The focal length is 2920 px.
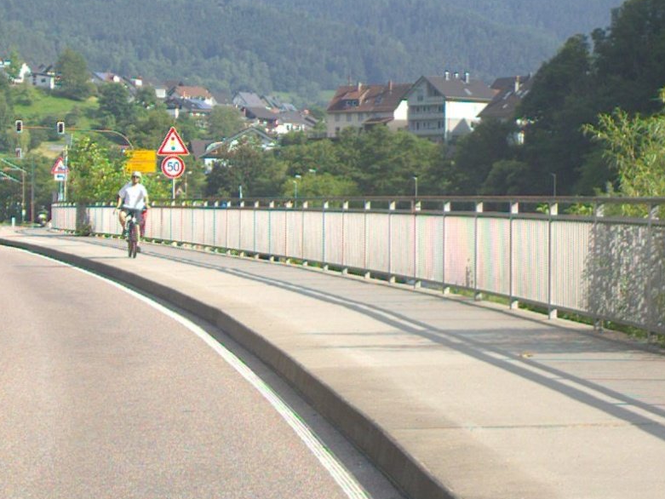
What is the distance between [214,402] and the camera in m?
21.3

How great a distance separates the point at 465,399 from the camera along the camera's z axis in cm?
1866

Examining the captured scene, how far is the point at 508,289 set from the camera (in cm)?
3337

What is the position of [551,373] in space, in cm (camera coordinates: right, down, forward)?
(156, 88, 2101)

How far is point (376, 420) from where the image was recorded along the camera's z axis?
59.0ft

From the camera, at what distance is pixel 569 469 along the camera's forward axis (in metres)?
14.1

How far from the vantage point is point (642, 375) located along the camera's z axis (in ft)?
68.0

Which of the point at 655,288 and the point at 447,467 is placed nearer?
the point at 447,467

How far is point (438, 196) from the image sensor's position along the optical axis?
38.4 meters

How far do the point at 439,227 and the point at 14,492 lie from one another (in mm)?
24106

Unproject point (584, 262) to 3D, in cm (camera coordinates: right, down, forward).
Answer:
(246, 12, 2869)

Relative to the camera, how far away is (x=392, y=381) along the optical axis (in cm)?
2057

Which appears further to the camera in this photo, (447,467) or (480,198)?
(480,198)

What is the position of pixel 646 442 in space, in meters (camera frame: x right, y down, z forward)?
(1.66, 1.01, 15.57)

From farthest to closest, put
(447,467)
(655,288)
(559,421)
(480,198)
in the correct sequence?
1. (480,198)
2. (655,288)
3. (559,421)
4. (447,467)

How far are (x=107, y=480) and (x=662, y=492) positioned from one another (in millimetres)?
3682

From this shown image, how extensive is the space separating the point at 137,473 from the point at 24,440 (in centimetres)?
225

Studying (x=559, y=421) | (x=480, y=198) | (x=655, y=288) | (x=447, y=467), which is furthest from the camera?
(x=480, y=198)

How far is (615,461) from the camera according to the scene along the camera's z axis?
1450cm

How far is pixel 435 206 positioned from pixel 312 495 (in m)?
23.7

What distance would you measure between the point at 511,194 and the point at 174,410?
1307 centimetres

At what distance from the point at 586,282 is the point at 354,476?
13.1 m

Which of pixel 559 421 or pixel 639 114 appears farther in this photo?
pixel 639 114
